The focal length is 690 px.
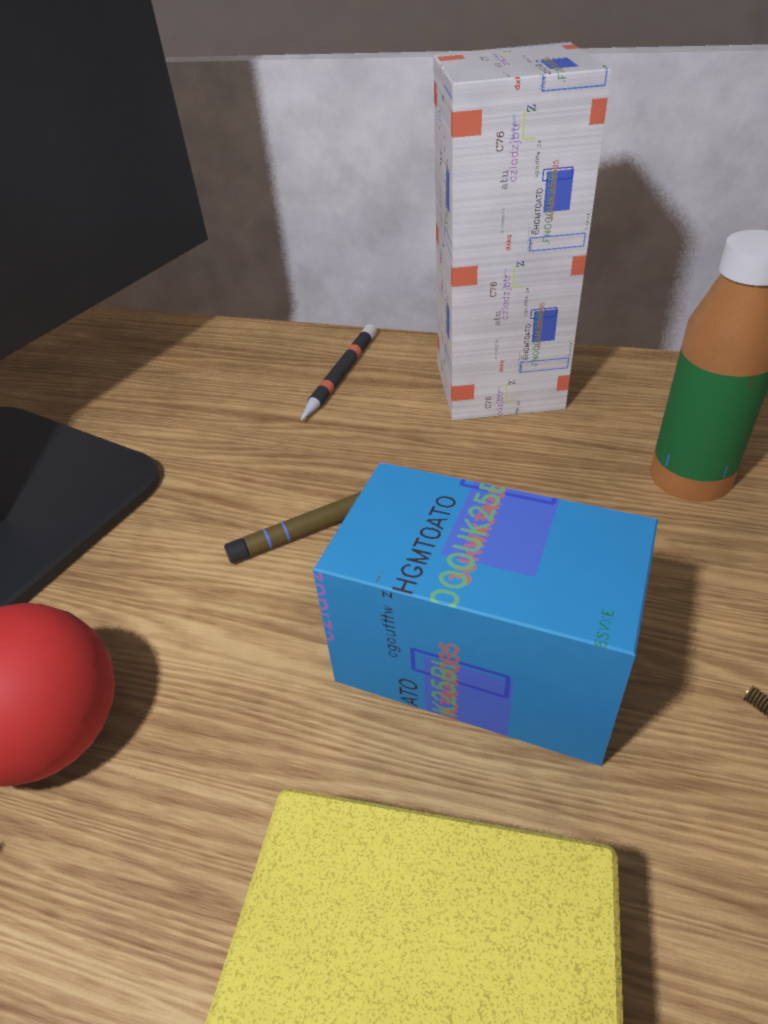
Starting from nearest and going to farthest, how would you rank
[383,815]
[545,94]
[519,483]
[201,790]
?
[383,815], [201,790], [545,94], [519,483]

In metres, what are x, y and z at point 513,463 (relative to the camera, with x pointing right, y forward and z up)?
(0.079, 0.422, 0.029)

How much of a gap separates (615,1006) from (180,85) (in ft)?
2.29

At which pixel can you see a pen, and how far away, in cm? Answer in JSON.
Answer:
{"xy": [339, 370], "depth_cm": 49.5}

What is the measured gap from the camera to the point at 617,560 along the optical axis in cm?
25.7

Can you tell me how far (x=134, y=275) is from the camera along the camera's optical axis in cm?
46.0

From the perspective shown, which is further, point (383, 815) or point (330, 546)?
point (330, 546)

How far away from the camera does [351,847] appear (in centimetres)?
22.4

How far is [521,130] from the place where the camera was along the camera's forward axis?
34.1 cm

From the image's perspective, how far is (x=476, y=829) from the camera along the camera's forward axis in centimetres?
22.5

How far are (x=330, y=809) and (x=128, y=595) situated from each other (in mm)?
183

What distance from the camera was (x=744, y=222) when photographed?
560 millimetres

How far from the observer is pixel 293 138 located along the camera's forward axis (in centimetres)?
61.1

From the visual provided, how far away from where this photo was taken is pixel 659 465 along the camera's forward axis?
392mm

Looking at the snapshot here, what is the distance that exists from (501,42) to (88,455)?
10.746ft

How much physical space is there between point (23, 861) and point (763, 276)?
390 mm

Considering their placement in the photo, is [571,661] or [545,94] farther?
[545,94]

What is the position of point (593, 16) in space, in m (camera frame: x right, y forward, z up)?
(0.933, 3.089, 2.206)

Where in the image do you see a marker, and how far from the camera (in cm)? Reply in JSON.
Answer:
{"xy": [289, 529], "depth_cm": 37.7}
